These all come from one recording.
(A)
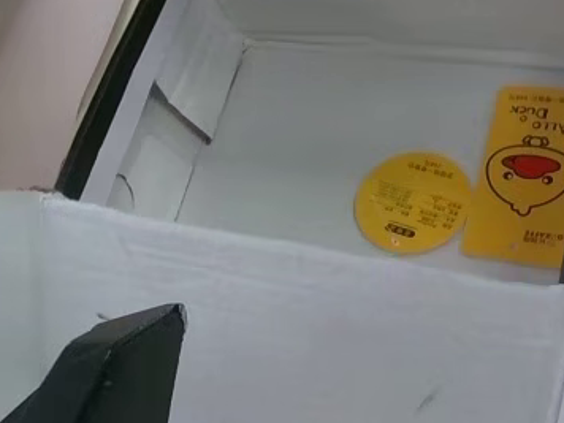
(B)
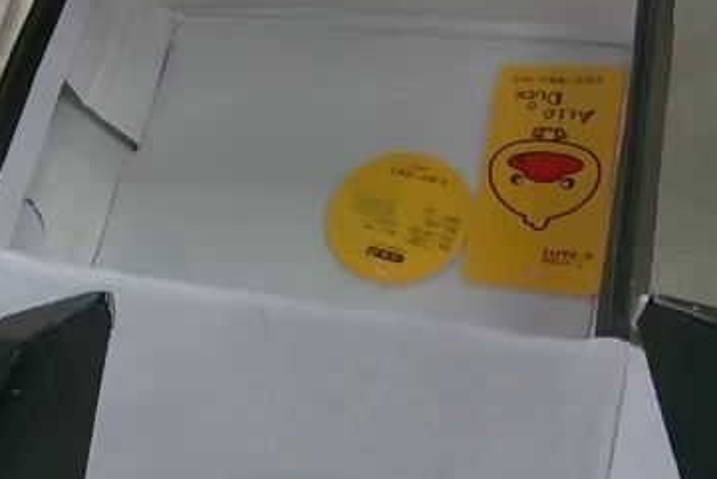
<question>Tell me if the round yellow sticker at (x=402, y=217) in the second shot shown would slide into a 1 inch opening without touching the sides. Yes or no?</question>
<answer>No</answer>
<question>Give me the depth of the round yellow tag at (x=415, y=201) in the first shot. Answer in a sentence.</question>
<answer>The depth of the round yellow tag at (x=415, y=201) in the first shot is 9.5 inches.</answer>
